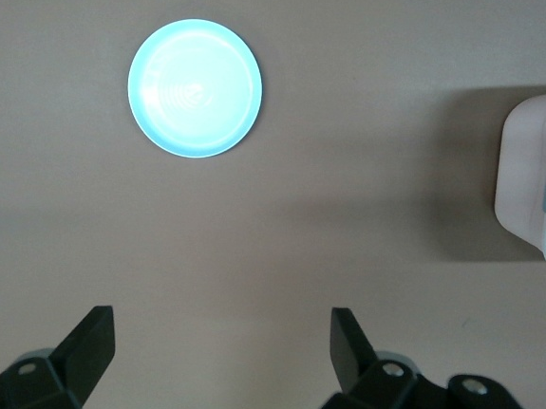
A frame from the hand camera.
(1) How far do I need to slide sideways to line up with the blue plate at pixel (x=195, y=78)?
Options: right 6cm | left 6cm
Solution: left 6cm
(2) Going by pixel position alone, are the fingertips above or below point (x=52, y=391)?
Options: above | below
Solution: above
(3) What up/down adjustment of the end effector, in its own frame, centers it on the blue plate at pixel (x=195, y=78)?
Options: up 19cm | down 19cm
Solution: up 19cm
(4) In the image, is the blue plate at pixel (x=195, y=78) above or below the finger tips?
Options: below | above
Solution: above
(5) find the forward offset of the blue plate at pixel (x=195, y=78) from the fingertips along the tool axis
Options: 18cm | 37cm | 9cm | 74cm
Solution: 37cm
